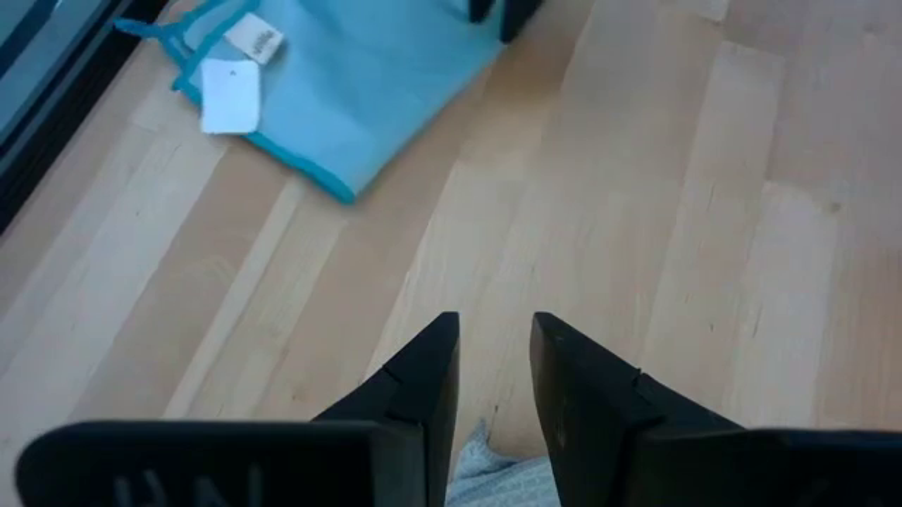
gripper aperture needed for the blank white card tag at pixel (230, 78)? Approximately 0.036 meters.
Distance, the white label at pixel (251, 35) to the blank white card tag at pixel (230, 78)? Approximately 0.038 meters.
What depth would a depth sensor at the camera report for the blank white card tag at pixel (230, 78)? Approximately 0.304 meters.
